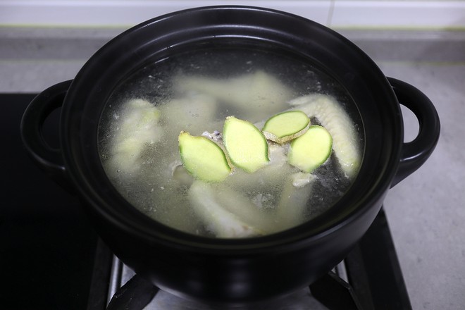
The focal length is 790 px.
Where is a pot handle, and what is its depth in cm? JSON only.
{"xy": [425, 129], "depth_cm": 62.3}
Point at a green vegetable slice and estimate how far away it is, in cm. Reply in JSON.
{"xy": [244, 144], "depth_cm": 64.8}
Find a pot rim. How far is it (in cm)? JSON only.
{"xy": [232, 245], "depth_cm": 54.8}
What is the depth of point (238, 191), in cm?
63.4
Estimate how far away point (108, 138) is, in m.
0.660
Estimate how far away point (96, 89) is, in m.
0.658
